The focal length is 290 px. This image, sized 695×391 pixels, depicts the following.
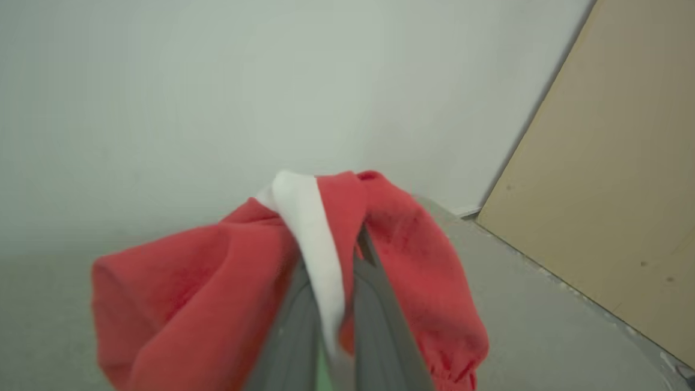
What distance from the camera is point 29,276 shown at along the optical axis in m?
0.214

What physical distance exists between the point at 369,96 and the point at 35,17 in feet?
1.629

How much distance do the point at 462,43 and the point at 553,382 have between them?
2.309 feet

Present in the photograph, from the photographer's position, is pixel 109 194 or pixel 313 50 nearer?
pixel 109 194

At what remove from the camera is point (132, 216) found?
406 mm

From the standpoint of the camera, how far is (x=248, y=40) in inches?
16.28

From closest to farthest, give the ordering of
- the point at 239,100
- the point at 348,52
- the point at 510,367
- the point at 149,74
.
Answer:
the point at 510,367
the point at 149,74
the point at 239,100
the point at 348,52

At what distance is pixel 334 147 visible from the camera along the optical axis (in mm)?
609

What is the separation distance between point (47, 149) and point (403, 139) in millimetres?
660

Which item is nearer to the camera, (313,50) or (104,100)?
(104,100)

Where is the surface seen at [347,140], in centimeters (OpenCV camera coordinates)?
(0.0, -11.6, 62.5)

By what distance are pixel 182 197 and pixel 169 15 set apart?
0.811 ft

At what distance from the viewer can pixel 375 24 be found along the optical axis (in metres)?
0.545

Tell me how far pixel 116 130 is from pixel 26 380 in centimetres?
29.8

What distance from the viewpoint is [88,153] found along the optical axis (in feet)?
1.118

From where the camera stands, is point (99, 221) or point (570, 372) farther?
point (99, 221)

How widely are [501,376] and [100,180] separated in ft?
1.743

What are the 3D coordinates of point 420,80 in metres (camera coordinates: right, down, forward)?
(0.168, -0.263, 0.686)

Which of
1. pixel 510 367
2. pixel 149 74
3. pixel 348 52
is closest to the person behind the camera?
pixel 510 367

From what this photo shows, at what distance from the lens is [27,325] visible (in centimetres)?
17.7

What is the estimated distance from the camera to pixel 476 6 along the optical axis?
2.269 feet

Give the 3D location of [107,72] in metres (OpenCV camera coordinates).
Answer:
(-0.279, -0.144, 0.323)

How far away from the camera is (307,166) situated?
1.907ft
